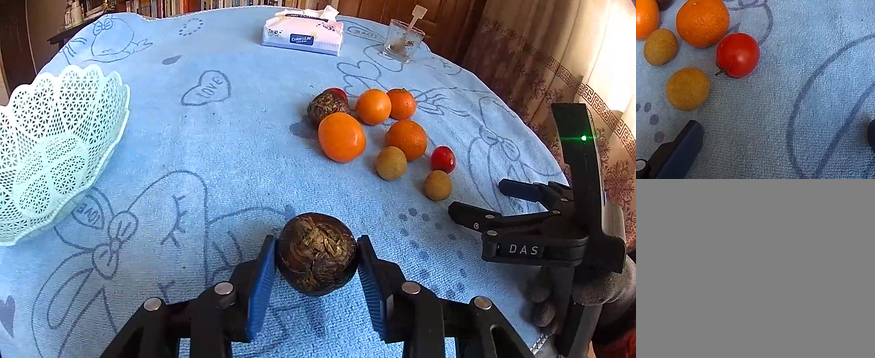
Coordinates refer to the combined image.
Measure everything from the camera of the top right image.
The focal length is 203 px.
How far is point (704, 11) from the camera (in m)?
0.124
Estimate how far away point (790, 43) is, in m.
0.143
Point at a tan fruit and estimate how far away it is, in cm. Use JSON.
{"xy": [688, 89], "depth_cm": 10.5}
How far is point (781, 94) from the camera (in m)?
0.121
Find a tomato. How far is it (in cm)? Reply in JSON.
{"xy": [738, 55], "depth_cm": 11.5}
